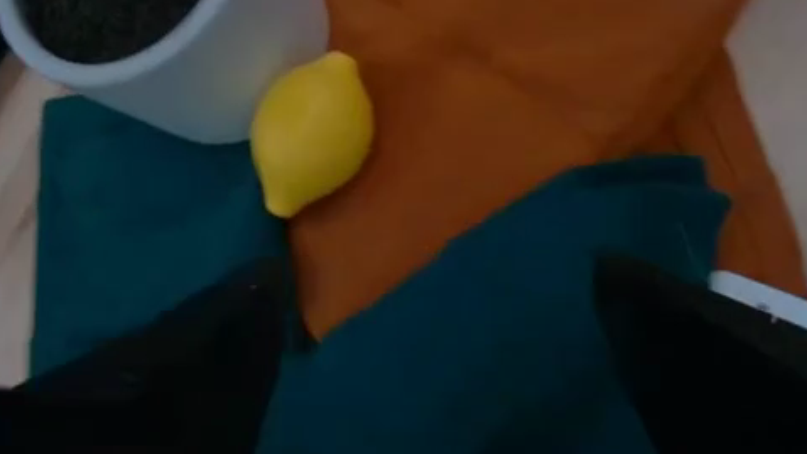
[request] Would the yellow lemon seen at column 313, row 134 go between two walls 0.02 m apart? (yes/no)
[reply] No
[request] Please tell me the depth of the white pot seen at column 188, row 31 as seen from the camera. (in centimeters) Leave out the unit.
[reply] 16.5
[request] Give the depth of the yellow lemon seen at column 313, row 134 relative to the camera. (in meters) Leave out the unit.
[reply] 0.193
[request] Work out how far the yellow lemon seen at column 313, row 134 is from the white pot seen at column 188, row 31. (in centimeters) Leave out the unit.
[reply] 5.2
